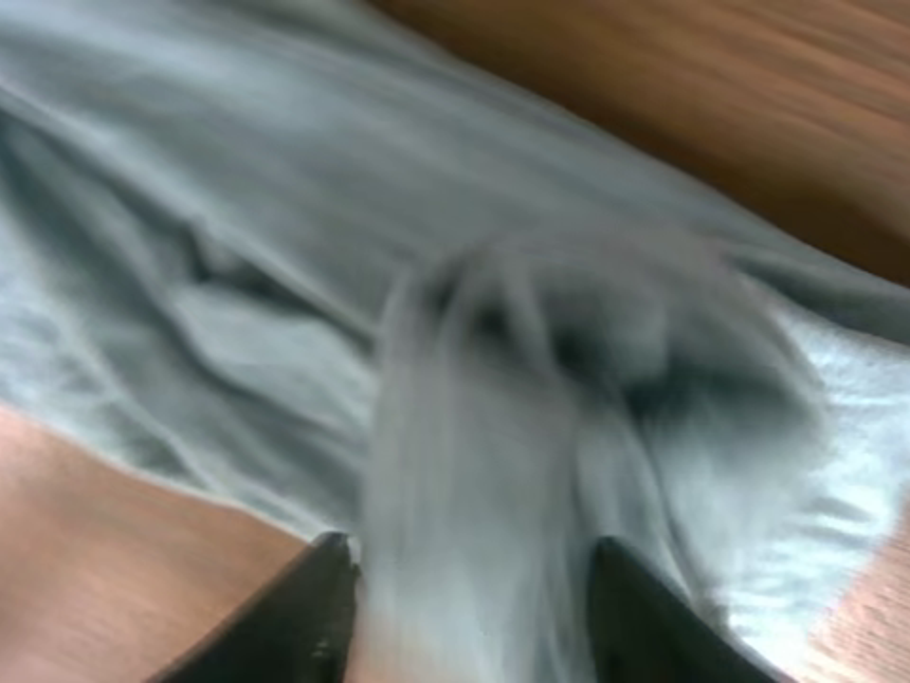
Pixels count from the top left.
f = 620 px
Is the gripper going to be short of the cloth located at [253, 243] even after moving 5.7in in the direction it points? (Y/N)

N.

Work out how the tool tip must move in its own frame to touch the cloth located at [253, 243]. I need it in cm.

Go 6.0cm to the left, 2.5cm up and 9.3cm forward.

